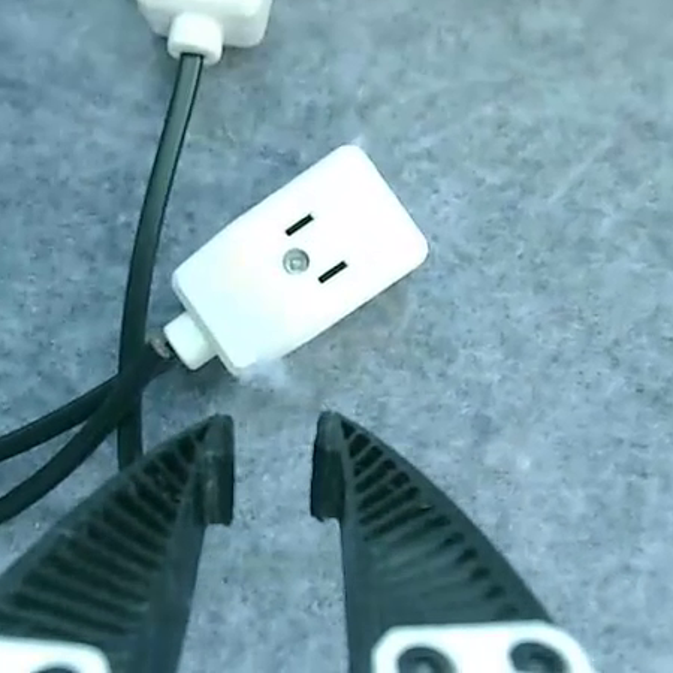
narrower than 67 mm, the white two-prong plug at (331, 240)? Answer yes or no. yes
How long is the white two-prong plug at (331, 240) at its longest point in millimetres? 55 mm
